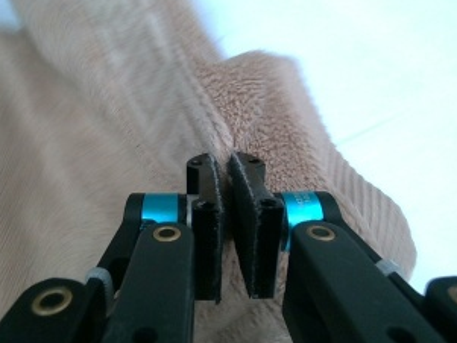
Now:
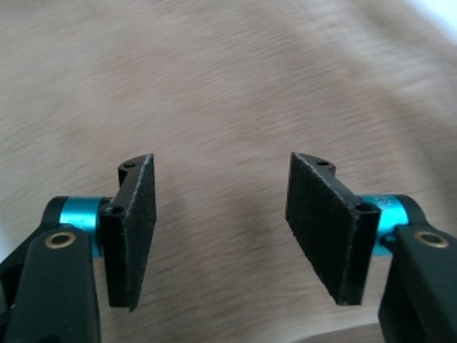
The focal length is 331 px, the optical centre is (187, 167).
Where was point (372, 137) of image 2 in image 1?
hidden
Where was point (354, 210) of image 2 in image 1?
on the gripper
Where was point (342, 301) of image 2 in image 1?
on the gripper
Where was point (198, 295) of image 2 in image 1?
out of view
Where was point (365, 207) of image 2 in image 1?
on the gripper
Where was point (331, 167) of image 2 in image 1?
on the gripper
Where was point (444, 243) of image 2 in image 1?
on the gripper
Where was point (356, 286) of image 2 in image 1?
on the gripper
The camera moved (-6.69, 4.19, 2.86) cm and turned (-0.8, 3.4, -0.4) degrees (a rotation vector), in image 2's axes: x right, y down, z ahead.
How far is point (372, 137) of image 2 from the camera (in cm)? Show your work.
Same point in image 1: hidden, so can't triangulate
Depth by eye ≈ 19.6 cm
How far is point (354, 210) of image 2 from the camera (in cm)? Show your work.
Same point in image 1: it moves with the camera, so can't triangulate
Depth by eye ≈ 7.5 cm
